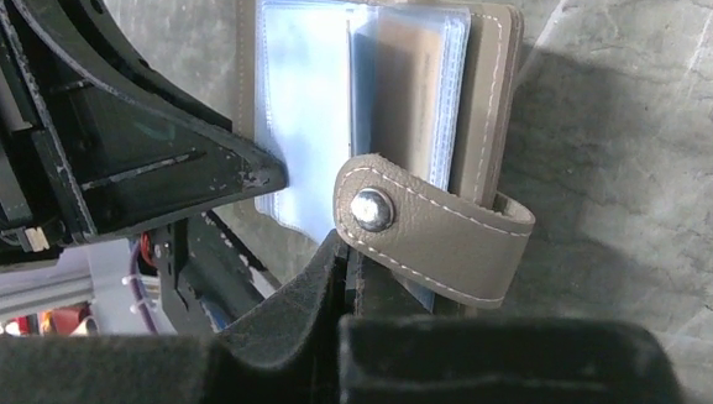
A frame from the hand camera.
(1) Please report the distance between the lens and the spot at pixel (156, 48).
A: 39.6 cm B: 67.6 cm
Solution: A: 39.6 cm
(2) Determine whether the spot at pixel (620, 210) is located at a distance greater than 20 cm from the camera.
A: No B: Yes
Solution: A: No
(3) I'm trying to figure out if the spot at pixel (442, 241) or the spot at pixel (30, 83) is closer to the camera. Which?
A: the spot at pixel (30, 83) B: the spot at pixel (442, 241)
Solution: B: the spot at pixel (442, 241)
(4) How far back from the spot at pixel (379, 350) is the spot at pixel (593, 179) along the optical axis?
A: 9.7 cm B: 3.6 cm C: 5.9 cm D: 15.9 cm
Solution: A: 9.7 cm
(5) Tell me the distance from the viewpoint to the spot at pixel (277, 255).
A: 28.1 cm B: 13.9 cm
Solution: A: 28.1 cm
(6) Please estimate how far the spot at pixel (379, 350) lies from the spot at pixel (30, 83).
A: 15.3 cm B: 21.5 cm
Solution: B: 21.5 cm
